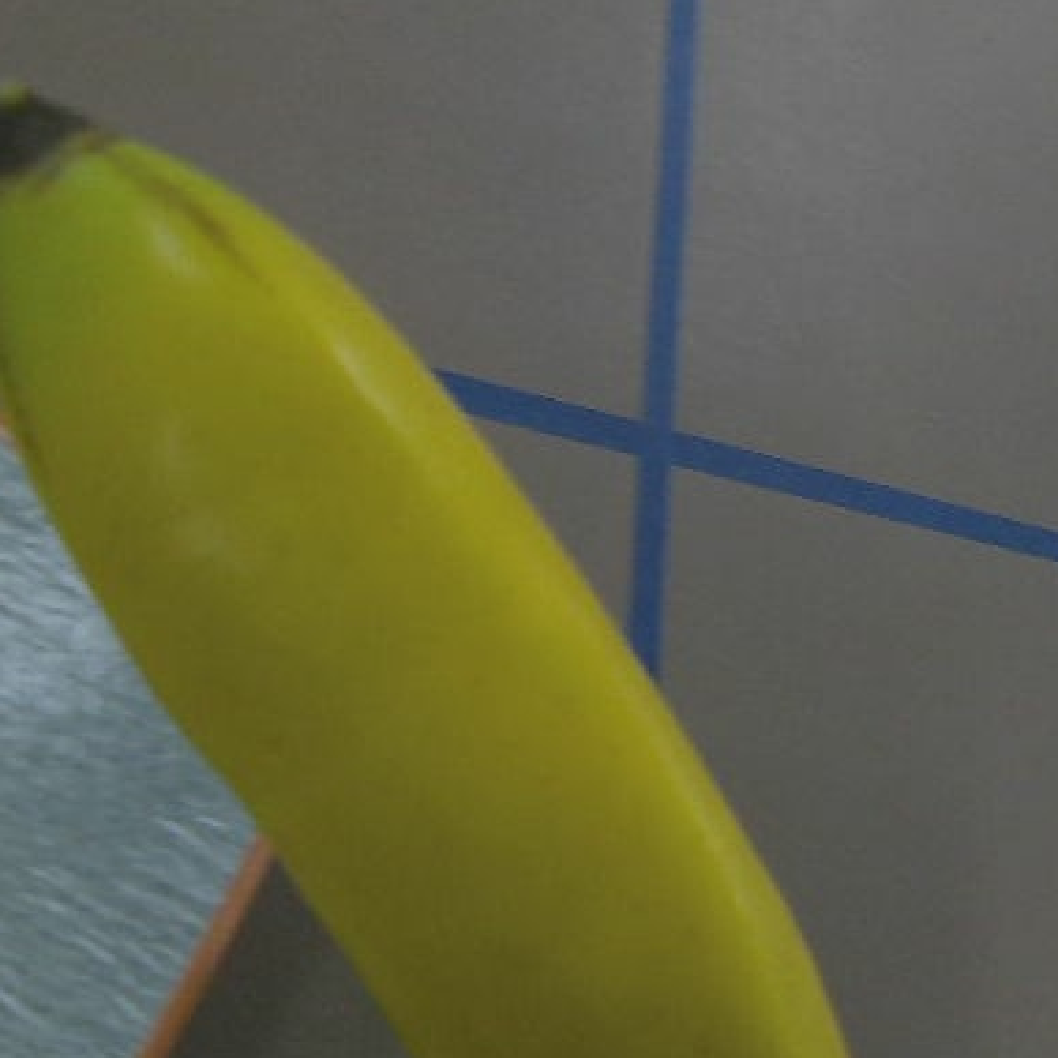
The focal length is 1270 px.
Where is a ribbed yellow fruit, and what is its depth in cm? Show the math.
Location: (347, 603)
Edge pixels: (237, 794), (576, 575)
Size in pixels = sqrt((576 - 237)^2 + (794 - 575)^2) = 404 px
Actual size: about 3.7 cm
Depth = focal length * actual size / size in pixels = 1270 * 3.7 / 404 = 11.6 cm
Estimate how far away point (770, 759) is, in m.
0.351
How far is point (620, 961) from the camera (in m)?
0.110
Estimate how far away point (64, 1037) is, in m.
0.216
